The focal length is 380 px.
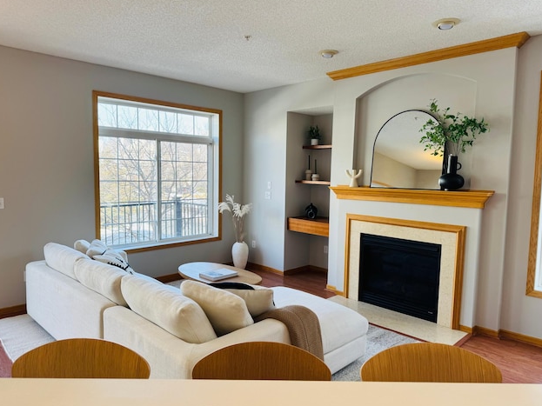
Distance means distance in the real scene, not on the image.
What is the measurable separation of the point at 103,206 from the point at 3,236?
3.43 feet

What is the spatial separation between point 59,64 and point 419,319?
14.9ft

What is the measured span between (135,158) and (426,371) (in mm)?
4245

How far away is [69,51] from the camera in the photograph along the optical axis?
376 cm

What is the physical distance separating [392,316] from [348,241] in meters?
0.95

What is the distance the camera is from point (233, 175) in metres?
5.71

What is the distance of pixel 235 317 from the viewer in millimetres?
2070

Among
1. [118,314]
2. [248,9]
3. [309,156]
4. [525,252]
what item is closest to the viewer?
[118,314]

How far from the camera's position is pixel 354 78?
14.0 feet

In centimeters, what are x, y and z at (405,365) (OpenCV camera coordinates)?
(44, 53, 123)

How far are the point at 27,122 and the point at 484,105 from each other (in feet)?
14.4

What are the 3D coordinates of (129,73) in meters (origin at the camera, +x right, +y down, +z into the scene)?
(-1.68, -1.54, 4.46)

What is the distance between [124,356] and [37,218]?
337 centimetres

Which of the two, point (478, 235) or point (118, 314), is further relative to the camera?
point (478, 235)

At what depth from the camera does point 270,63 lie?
4.08 meters

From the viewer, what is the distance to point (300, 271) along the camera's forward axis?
5.58 m

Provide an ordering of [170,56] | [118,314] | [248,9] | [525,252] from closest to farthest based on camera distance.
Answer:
[118,314] < [248,9] < [525,252] < [170,56]

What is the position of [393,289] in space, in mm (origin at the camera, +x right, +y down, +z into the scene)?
(1318, 935, 4067)

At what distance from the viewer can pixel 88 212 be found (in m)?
4.27

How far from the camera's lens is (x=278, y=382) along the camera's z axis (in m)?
1.02

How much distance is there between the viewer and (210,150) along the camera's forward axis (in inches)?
217

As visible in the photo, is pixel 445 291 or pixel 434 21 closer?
pixel 434 21

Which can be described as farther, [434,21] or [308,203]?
[308,203]
